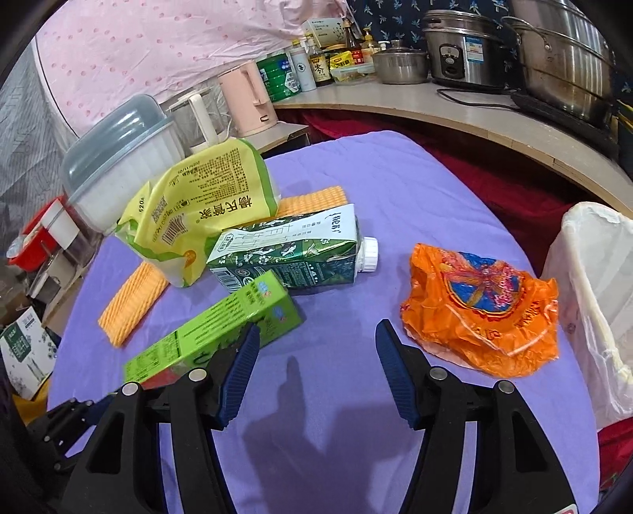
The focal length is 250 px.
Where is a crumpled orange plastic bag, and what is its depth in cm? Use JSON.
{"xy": [483, 312], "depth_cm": 13.0}
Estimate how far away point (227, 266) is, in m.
0.182
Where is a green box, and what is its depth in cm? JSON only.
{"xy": [214, 328], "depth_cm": 14.4}
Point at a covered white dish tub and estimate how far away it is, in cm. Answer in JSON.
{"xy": [119, 166], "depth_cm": 44.6}
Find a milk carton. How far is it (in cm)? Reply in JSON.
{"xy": [293, 253], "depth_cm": 16.7}
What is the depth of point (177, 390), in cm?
6.3
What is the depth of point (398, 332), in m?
0.156
